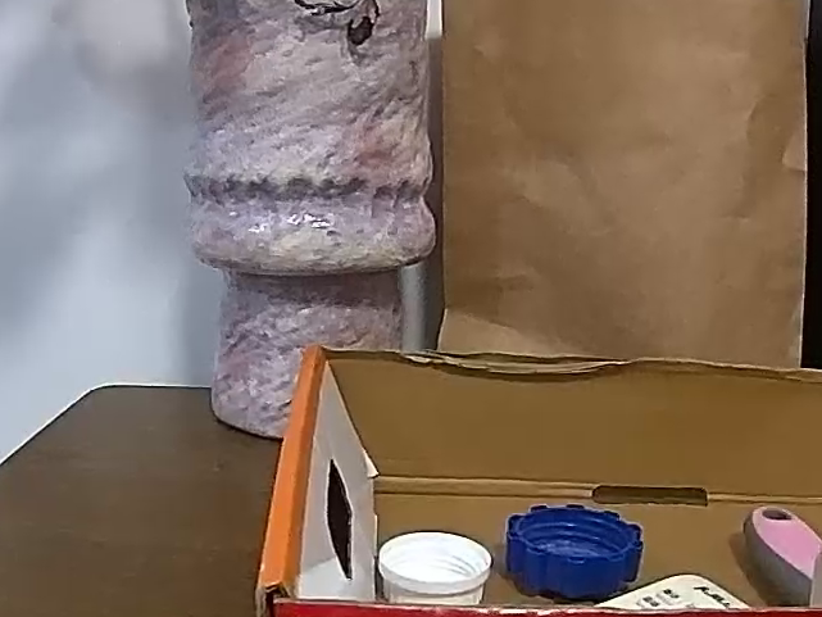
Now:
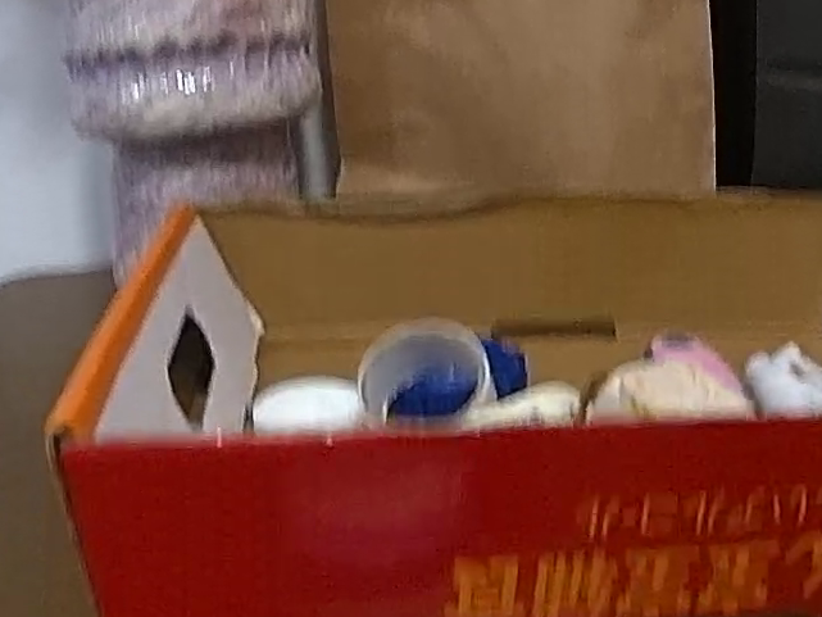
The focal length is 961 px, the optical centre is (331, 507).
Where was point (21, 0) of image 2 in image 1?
[134, 110]
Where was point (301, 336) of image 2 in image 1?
[412, 485]
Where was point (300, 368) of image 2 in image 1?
[418, 519]
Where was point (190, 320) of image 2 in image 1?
[333, 469]
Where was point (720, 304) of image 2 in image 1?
[803, 475]
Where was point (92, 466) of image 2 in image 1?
out of view
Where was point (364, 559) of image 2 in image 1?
out of view
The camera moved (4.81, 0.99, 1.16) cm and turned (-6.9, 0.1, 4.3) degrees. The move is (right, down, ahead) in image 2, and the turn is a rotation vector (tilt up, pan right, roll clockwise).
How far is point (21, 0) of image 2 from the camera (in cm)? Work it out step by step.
In image 1: (134, 110)
Lens distortion: too large to triangulate
Estimated depth ≈ 52.8 cm
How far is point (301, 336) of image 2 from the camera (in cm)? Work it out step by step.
In image 1: (412, 485)
Lens distortion: small
Corrected for the turn = (412, 485) rotated by (6.9, -0.1, -4.3) degrees = (405, 362)
Parallax in x = 405 - 301 = 104 px
Pixels from centre = 405 - 331 = 74 px
Depth = (focal length * move right - pixels from centre * move ahead) / parallax = (961 * 4.81 - 74 * 1.16) / 104 = (4622.41 - 85.84) / 104 = 4536.57 / 104 = 43.6 cm
